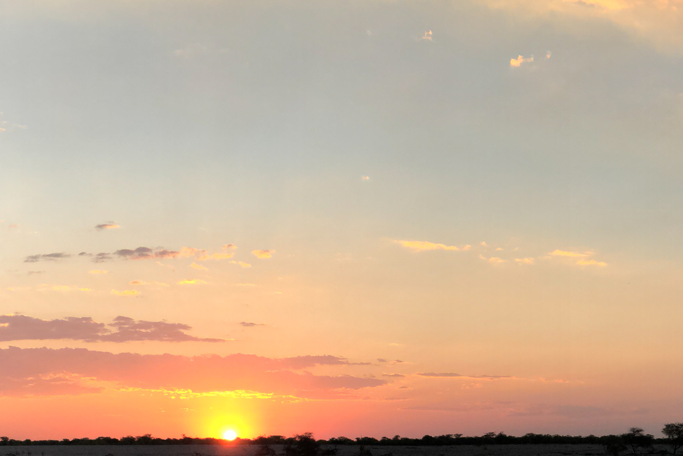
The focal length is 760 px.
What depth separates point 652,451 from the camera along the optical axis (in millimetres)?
72957

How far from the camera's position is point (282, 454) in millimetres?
78378

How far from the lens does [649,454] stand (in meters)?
67.9

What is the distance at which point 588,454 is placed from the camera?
231 ft

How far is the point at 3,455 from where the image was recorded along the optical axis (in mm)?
75713
